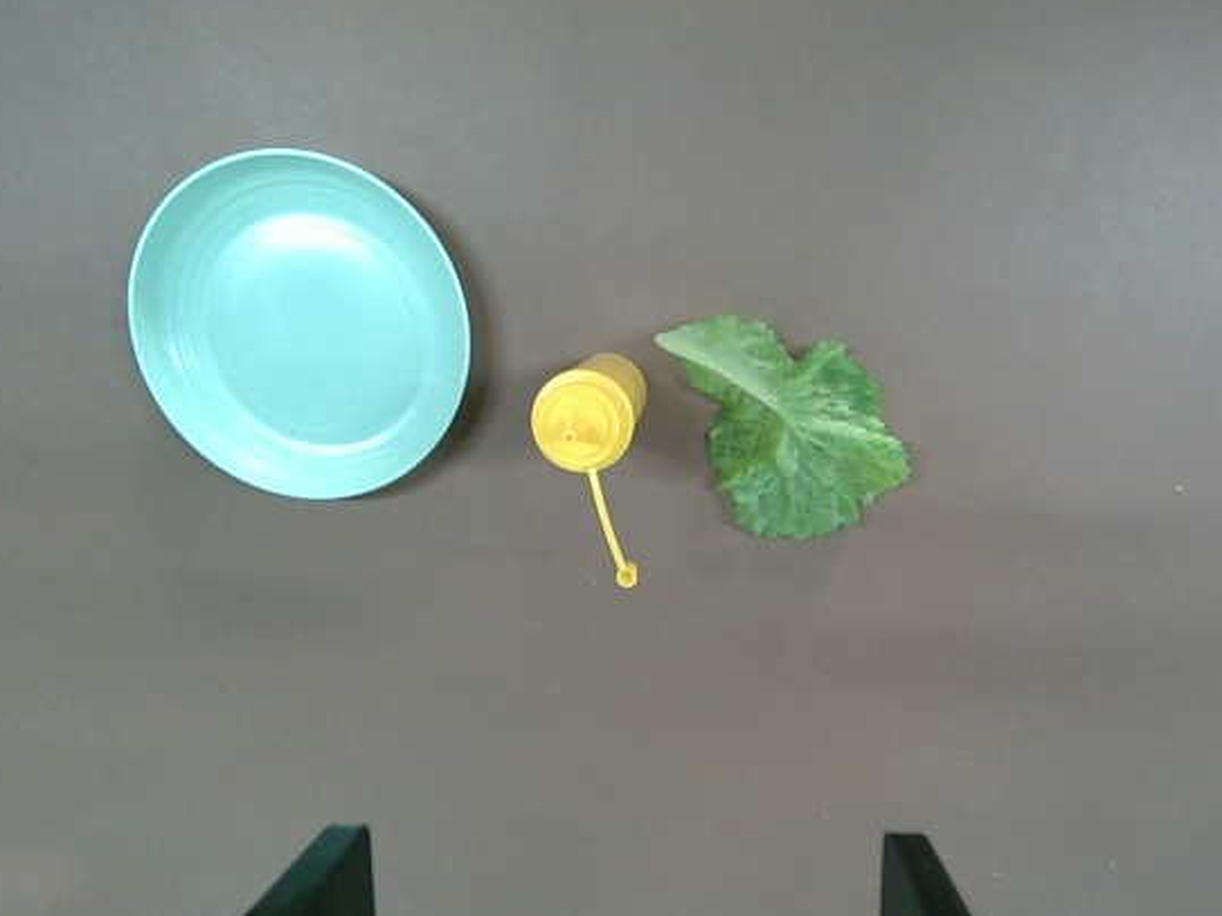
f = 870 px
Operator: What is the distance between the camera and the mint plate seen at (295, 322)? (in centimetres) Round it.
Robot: 52 centimetres
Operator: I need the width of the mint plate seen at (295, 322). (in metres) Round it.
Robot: 0.20 metres
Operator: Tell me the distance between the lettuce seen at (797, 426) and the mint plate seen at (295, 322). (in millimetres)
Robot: 309 millimetres
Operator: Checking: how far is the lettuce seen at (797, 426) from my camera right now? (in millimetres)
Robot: 524 millimetres
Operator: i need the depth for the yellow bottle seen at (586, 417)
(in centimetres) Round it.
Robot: 39 centimetres
